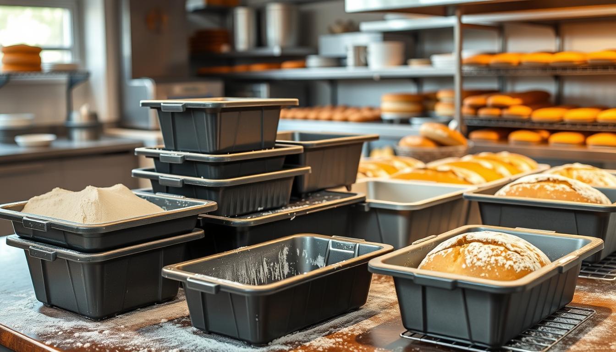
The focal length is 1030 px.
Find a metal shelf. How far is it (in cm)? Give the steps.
Location: (340, 73)
Edges: (207, 75), (453, 71)
Size in the image = √((453 - 207)² + (75 - 71)²) = 246 px
Actual size ≈ 85.4 cm
Distance = focal length × actual size / size in the image = 1030 × 85.4 / 246 = 357.6 cm
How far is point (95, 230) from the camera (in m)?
1.261
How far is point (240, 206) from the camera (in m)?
1.464
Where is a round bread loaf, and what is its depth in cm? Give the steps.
Location: (485, 255)
Edges: (426, 255), (548, 258)
Size in the image = √((548 - 426)² + (258 - 255)²) = 122 px
Actual size ≈ 14.8 cm
Distance = focal length × actual size / size in the image = 1030 × 14.8 / 122 = 125.0 cm
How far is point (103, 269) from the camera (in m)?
1.301
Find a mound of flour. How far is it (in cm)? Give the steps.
Location: (91, 205)
Edges: (25, 206), (163, 209)
Size in the image = √((163 - 25)² + (209 - 206)²) = 138 px
Actual size ≈ 18.1 cm
Distance = focal length × actual size / size in the image = 1030 × 18.1 / 138 = 135.1 cm
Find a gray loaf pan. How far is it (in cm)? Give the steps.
Location: (485, 295)
Edges: (398, 299), (601, 247)
Size in the image = √((601 - 398)² + (299 - 247)²) = 210 px
Actual size ≈ 24.4 cm
Distance = focal length × actual size / size in the image = 1030 × 24.4 / 210 = 119.7 cm
